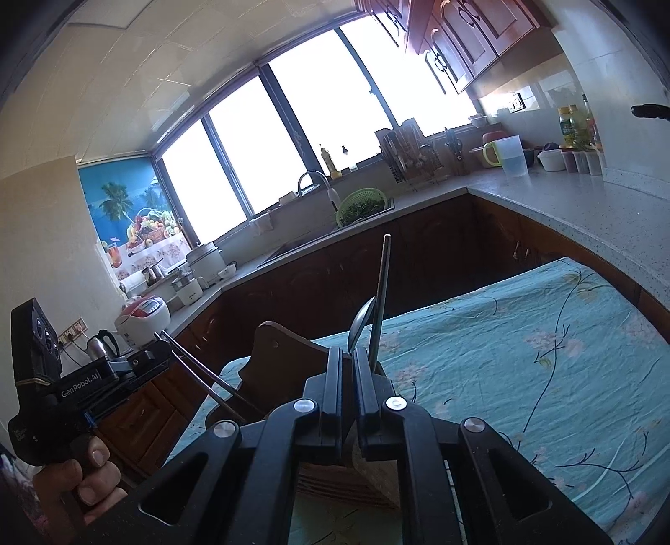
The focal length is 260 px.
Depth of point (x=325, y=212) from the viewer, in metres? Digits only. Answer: 1.69
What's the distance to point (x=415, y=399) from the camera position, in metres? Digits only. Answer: 0.26
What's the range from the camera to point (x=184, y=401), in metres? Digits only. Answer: 0.94
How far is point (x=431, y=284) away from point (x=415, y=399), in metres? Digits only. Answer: 1.03
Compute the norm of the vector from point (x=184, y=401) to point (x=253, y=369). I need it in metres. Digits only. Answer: 1.09
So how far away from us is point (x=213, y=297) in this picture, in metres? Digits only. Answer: 1.32
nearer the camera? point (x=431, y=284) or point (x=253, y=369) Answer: point (x=253, y=369)
